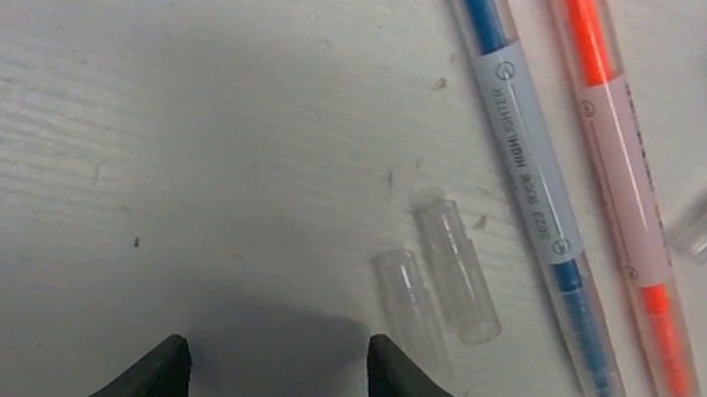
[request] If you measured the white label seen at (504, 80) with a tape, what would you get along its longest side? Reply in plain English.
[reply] Roughly 47 mm.
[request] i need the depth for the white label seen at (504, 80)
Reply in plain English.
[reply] About 128 mm from the camera.
